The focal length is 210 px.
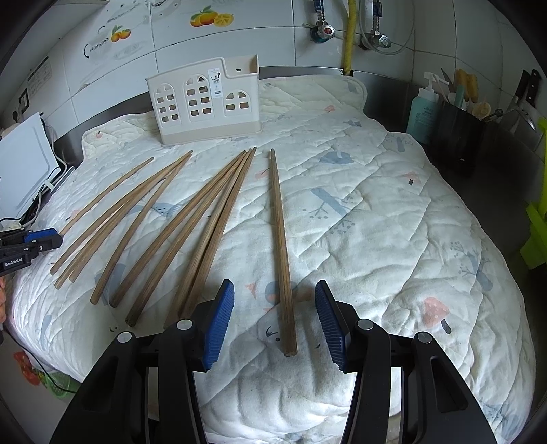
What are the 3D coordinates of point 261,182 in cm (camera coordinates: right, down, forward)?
(-1.1, -5.2, 21.6)

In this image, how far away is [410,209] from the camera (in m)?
0.175

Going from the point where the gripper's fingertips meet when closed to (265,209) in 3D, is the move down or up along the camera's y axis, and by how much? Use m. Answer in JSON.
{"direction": "up", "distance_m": 0.057}

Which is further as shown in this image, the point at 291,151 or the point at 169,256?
the point at 291,151

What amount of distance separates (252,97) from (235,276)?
0.938 feet

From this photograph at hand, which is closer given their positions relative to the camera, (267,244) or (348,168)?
(267,244)

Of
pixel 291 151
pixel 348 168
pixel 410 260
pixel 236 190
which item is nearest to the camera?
pixel 410 260

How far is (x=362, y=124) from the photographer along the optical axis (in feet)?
1.158

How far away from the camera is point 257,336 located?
4.34 inches

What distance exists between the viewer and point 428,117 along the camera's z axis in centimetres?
28.4

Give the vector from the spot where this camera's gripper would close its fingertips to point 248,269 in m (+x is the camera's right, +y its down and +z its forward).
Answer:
(-0.018, -0.011, 0.014)

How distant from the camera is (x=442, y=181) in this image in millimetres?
216

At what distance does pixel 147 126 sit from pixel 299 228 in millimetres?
489

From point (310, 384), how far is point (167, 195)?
0.224m

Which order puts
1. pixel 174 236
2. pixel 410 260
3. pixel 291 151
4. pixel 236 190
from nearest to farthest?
pixel 410 260
pixel 174 236
pixel 236 190
pixel 291 151

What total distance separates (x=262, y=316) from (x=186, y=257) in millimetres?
77

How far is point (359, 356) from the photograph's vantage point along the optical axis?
2.47 inches

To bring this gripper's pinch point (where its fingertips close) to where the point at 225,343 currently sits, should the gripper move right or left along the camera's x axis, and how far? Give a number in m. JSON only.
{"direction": "left", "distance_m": 0.029}

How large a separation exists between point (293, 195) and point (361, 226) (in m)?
0.070

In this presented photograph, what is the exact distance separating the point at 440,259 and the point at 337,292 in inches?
3.92

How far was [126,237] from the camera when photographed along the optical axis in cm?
17.0

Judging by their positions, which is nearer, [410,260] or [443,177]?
[410,260]

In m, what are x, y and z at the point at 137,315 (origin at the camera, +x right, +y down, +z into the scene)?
(-0.094, 0.059, 0.117)

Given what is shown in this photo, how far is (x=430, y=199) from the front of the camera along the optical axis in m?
0.186

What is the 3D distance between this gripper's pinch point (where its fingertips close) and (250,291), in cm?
1.6

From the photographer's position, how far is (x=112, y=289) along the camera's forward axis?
13.2 centimetres

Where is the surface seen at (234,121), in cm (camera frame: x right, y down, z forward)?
(-6.4, -18.4, 31.1)
